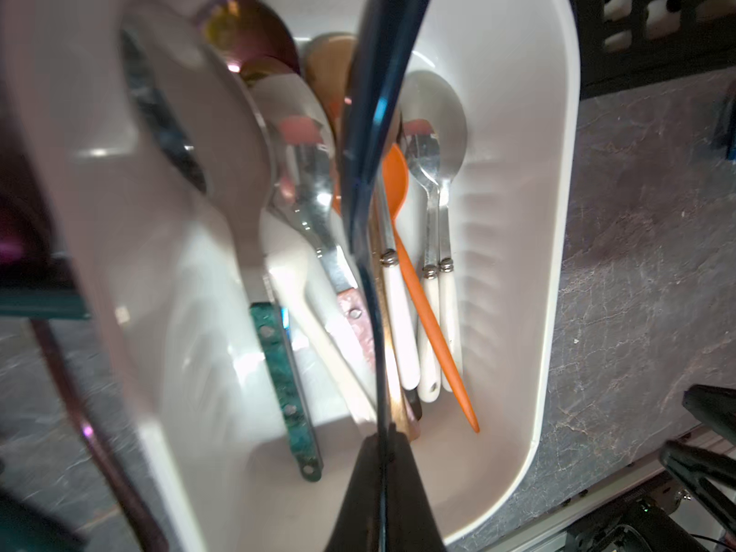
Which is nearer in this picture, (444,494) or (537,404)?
(537,404)

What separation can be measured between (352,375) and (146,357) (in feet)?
0.353

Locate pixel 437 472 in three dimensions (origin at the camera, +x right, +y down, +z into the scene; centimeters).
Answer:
(4.3, 11.3, 18.8)

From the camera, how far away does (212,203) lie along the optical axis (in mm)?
131

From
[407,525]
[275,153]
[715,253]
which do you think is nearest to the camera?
[407,525]

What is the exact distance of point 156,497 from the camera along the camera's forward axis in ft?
0.579

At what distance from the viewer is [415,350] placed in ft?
0.588

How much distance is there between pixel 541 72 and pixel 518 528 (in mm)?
377

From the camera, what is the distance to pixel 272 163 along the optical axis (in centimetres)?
12.1

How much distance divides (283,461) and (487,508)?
12.1cm

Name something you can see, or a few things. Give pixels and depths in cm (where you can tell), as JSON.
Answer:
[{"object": "blue spoon", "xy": [369, 143]}, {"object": "orange spoon", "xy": [424, 306], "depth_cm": 16.9}]

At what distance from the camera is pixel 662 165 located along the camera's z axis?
0.748 ft

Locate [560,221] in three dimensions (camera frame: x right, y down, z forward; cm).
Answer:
(8.1, -2.1, 12.5)

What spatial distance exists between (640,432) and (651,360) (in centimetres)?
9.4

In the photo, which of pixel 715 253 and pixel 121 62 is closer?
pixel 121 62

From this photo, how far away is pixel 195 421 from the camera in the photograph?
0.126 metres

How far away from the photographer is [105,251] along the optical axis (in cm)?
8.6

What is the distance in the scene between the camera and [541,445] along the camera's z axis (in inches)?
10.98
